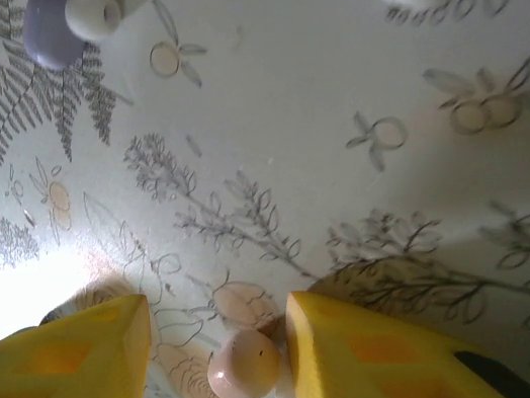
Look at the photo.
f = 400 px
- Between the lavender earbud at (x=49, y=28) and the pink earbud at (x=243, y=366), which has the smaller pixel column number, counting from the image's left edge: the pink earbud at (x=243, y=366) or the lavender earbud at (x=49, y=28)?
- the lavender earbud
- Were this image turned on its side counterclockwise, would the pink earbud at (x=243, y=366) be shown below or above the lavender earbud at (x=49, y=28)?
- above
